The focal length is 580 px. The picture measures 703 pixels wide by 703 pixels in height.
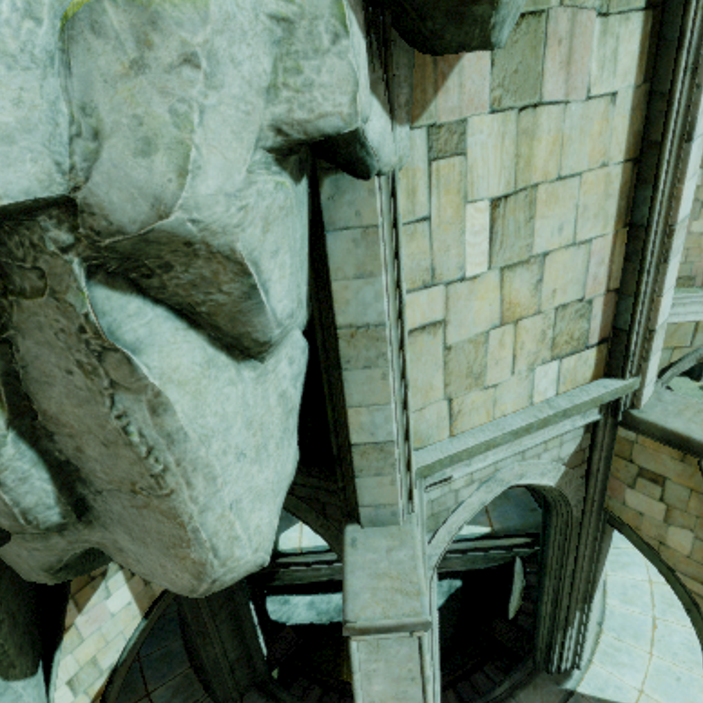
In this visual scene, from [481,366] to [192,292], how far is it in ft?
13.5

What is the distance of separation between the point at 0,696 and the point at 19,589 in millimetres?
1186

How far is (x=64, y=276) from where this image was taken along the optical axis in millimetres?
3393

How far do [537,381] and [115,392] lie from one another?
17.3 feet

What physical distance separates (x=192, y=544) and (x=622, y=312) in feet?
18.9

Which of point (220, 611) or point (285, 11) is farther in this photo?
point (220, 611)

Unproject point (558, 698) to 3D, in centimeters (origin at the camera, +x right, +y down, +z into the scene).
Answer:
(394, 654, 1140)

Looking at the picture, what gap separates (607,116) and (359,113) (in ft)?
12.1

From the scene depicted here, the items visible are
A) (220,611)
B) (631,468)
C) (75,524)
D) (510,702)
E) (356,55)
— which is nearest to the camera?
(356,55)

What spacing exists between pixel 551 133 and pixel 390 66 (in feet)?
7.29

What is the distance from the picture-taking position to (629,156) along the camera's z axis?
247 inches

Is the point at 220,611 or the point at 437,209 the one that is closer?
the point at 437,209

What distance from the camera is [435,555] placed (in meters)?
8.27

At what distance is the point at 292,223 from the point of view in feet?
13.2

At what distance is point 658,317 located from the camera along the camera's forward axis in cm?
728

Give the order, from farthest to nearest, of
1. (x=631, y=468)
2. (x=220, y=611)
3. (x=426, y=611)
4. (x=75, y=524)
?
(x=220, y=611) > (x=631, y=468) > (x=426, y=611) > (x=75, y=524)

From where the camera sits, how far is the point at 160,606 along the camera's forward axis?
9466 millimetres

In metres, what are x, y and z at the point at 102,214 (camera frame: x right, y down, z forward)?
(-1.34, -0.74, 3.10)

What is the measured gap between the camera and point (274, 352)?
4711 millimetres

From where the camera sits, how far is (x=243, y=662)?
1158 cm

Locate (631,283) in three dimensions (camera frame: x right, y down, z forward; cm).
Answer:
(346, -85, 709)

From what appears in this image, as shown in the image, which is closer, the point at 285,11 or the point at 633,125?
the point at 285,11

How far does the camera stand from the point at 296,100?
328 cm
